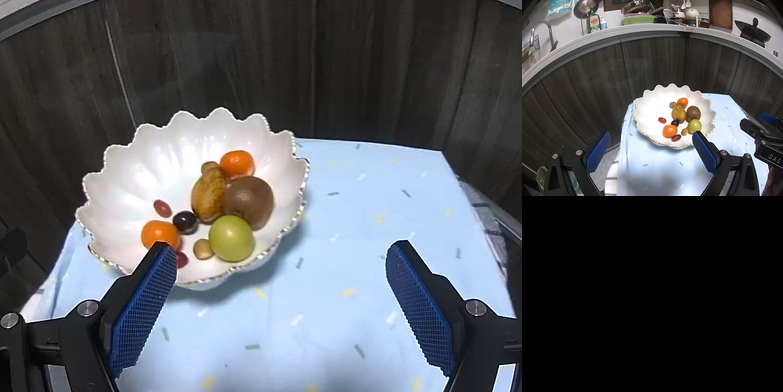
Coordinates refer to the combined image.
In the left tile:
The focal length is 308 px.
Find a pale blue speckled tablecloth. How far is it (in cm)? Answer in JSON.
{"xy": [326, 340], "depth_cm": 25.8}
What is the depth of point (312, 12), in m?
0.645
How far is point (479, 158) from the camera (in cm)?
42.5
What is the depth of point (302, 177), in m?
0.348
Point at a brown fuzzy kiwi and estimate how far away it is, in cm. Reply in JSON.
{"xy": [248, 202], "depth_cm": 33.6}
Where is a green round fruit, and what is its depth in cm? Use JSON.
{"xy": [230, 238], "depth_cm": 30.2}
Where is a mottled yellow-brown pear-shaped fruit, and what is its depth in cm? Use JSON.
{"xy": [208, 196], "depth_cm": 35.0}
